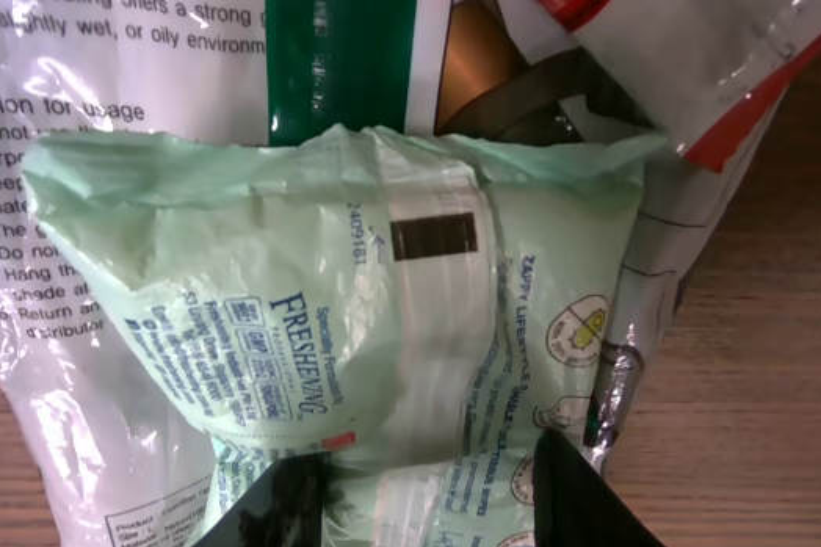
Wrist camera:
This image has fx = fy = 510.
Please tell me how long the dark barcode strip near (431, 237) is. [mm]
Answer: 10 mm
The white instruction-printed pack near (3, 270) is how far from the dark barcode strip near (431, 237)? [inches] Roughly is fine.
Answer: 3 in
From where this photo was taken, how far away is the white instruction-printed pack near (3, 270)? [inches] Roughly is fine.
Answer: 3 in
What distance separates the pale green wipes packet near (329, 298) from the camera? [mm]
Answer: 62 mm
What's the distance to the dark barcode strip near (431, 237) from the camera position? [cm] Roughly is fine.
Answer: 6 cm
